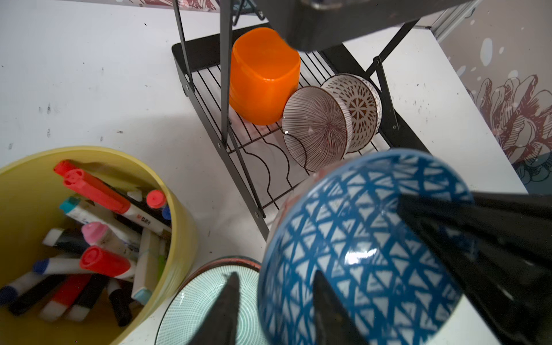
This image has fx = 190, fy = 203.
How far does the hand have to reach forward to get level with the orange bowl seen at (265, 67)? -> 8.6 in
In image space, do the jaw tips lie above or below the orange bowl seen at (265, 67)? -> below
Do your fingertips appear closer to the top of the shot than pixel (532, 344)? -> yes
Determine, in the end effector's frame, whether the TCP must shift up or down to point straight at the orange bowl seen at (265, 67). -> up
